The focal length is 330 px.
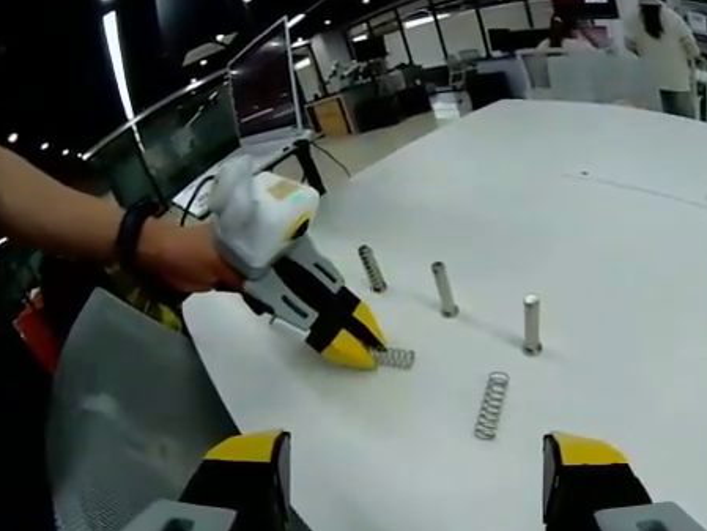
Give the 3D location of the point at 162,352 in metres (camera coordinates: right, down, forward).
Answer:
(-0.268, 0.110, 0.397)

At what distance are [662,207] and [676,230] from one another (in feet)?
0.198

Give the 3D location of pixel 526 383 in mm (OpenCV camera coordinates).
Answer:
(130, 90, 217)

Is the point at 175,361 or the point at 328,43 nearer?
the point at 175,361

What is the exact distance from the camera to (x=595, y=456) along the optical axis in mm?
64

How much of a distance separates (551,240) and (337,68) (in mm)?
5829

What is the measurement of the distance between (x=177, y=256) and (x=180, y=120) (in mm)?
6293

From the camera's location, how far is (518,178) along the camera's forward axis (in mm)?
486

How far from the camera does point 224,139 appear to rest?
5.396 m

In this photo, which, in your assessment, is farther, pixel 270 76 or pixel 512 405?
pixel 270 76

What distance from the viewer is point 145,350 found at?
0.364m

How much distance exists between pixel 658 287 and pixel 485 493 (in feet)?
0.831

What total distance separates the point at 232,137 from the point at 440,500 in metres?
6.212

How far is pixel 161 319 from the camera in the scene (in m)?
0.875

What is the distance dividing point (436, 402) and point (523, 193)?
35.2 cm

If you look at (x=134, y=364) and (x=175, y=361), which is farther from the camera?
(x=175, y=361)

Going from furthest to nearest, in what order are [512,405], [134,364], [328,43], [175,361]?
[328,43] > [175,361] > [134,364] > [512,405]

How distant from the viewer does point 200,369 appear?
0.434 metres

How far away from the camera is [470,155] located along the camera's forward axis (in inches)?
25.19

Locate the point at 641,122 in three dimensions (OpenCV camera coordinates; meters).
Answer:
(0.711, -0.400, 0.559)

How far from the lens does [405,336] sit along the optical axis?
310 mm

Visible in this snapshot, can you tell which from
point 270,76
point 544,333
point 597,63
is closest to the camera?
point 544,333

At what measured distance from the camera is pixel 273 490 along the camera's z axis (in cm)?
7.4
